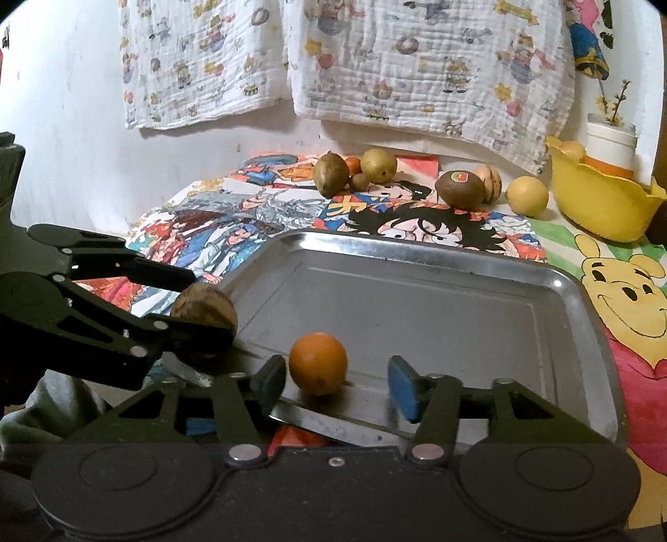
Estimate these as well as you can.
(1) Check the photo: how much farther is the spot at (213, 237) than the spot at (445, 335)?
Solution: 5.0 inches.
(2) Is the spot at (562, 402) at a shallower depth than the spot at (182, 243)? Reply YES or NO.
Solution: YES.
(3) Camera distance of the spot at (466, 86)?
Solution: 14.9 inches.
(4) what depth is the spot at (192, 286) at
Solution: 7.4 inches.
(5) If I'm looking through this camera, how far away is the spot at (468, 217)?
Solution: 14.2 inches.
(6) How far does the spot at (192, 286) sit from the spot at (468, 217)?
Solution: 12.7 inches.
